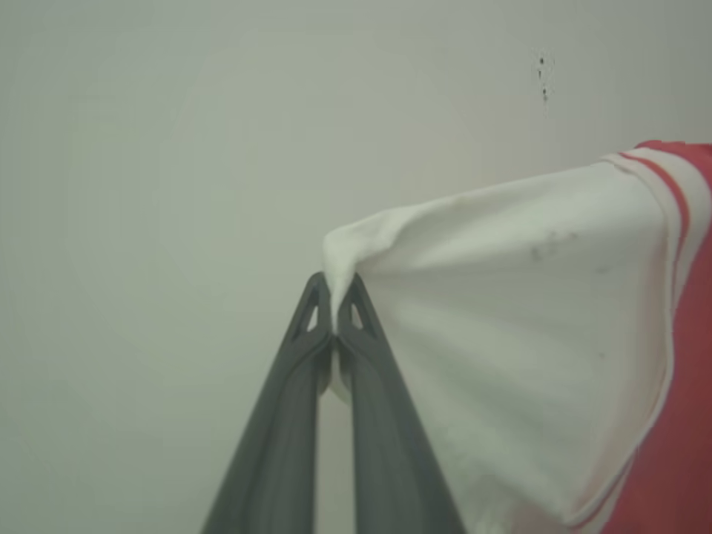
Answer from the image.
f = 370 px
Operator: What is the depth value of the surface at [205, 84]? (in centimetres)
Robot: Approx. 36.3 cm
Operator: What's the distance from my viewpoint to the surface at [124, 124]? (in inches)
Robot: Approx. 14.8 in
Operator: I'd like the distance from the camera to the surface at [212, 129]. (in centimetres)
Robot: Approx. 37.3 cm
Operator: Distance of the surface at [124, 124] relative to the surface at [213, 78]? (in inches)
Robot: Approx. 4.3 in
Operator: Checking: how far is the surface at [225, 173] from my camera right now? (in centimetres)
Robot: Approx. 38.8 cm
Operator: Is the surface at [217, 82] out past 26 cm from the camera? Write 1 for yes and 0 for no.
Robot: 1
